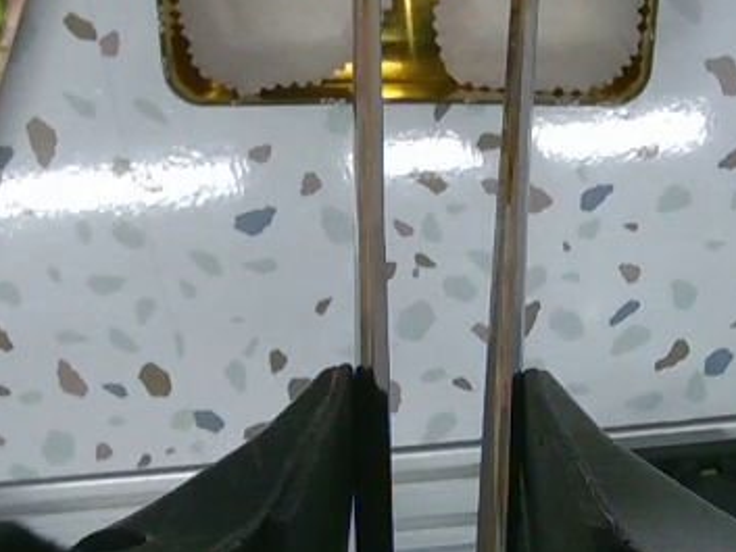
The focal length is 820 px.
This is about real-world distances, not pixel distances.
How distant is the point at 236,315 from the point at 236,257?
2.9 centimetres

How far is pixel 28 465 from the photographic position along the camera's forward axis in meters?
0.425

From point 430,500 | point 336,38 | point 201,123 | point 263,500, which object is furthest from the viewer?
point 430,500

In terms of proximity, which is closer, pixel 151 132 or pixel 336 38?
pixel 336 38

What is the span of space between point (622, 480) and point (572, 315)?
28.8 cm

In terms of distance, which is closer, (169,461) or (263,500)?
(263,500)

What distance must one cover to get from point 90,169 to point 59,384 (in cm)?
11.0

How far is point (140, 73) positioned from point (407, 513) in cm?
24.4

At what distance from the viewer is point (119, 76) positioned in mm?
346

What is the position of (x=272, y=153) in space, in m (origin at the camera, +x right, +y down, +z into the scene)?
(-0.040, -0.052, 0.353)

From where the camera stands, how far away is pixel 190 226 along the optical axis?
36.9cm

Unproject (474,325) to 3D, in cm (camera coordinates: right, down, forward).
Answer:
(5.0, 2.3, 37.7)

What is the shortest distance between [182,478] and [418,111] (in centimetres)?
21.9

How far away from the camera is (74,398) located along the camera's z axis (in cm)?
40.8

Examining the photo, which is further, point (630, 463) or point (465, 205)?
point (465, 205)

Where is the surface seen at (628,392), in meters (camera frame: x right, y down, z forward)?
(0.125, 0.056, 0.384)

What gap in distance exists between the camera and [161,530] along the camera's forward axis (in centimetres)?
7.9

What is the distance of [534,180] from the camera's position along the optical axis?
1.141 ft

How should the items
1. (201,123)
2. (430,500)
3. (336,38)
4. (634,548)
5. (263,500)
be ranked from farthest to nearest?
(430,500) > (201,123) > (336,38) > (263,500) > (634,548)

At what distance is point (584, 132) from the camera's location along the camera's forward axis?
33.8 centimetres

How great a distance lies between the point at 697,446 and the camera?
38.8 cm

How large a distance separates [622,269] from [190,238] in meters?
0.193

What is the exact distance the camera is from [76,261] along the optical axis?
0.380 metres
